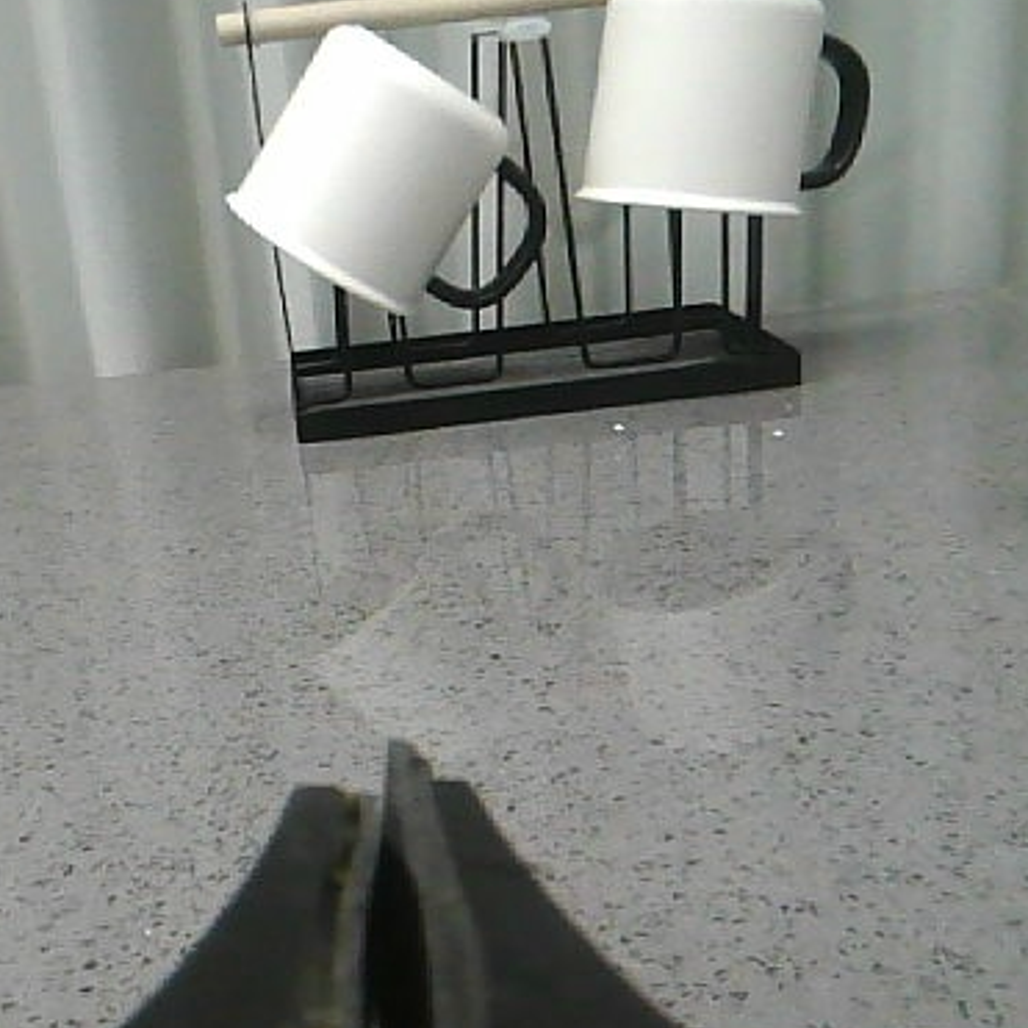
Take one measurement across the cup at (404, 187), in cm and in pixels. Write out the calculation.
Physical size ≈ 8.7 cm
Edges: (341, 287), (463, 96)
Apparent size = √((463 - 341)² + (287 - 96)²) = 227 px
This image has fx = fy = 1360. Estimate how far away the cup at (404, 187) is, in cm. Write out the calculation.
Distance from the camera = focal length · physical size / apparent size = 1360 · 8.7 / 227 = 52.1 cm
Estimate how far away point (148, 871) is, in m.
0.298
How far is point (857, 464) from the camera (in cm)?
50.5
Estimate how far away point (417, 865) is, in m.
0.101
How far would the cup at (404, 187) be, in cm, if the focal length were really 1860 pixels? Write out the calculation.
Distance from the camera = focal length · physical size / apparent size = 1860 · 8.7 / 227 = 71.3 cm
